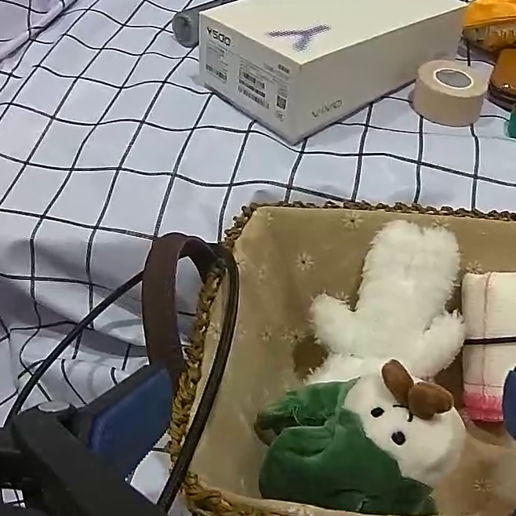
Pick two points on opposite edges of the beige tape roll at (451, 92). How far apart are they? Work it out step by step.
True span ≈ 4.6 cm
Edges: (416, 83), (482, 104)
Span in the image = √((482 − 416)² + (104 − 83)²) = 69 px
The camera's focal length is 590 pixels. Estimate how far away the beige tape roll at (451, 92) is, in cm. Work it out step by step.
Distance from the camera = focal length × true span / span in the image = 590 × 4.6 / 69 = 39.3 cm
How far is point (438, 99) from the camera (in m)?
0.370
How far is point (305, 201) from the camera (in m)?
0.311
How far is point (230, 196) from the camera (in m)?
0.312
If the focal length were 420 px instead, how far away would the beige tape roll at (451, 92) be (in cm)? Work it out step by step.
Distance from the camera = focal length × true span / span in the image = 420 × 4.6 / 69 = 28.0 cm
